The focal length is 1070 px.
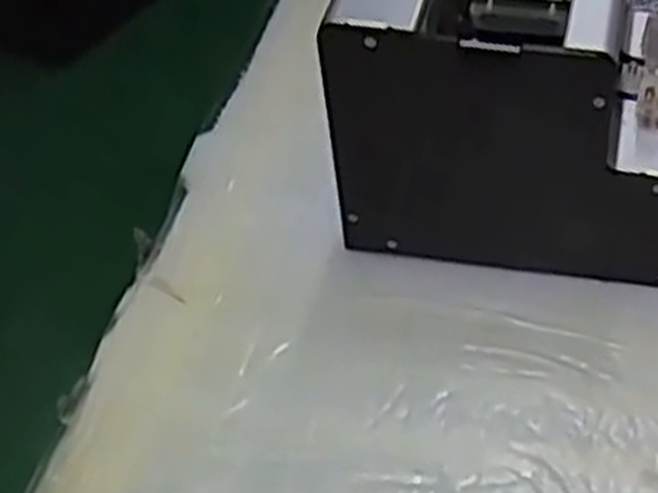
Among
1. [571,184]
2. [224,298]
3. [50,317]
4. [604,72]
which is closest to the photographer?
[604,72]

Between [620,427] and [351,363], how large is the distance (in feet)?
0.410

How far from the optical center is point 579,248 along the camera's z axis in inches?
19.82

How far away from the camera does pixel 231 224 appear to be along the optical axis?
57.5 centimetres

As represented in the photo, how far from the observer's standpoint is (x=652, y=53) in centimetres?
47.9

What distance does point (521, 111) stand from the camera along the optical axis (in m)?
0.447

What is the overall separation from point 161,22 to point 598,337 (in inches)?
16.79

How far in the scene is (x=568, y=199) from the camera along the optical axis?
0.480 m

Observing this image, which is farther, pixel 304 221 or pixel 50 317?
pixel 50 317

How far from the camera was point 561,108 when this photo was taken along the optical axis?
43.9 cm

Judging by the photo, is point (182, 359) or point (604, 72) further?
point (182, 359)

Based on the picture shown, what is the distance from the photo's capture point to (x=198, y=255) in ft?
1.837

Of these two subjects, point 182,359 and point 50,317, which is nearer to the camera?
point 182,359

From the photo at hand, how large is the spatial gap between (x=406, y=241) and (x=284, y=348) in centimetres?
8.1

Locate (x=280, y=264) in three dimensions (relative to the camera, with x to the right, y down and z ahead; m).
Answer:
(-0.023, 0.009, 0.549)

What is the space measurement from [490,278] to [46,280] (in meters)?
0.307

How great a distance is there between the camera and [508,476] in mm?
449

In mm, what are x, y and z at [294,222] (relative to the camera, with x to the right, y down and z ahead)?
(-17, -12, 569)

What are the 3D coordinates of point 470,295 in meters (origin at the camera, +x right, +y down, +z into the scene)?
(0.068, 0.024, 0.515)

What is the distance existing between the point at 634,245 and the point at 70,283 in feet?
1.200

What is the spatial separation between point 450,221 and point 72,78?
1.064ft

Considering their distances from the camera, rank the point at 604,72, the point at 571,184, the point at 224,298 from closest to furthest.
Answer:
the point at 604,72 < the point at 571,184 < the point at 224,298

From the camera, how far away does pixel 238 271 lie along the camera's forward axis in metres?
0.552
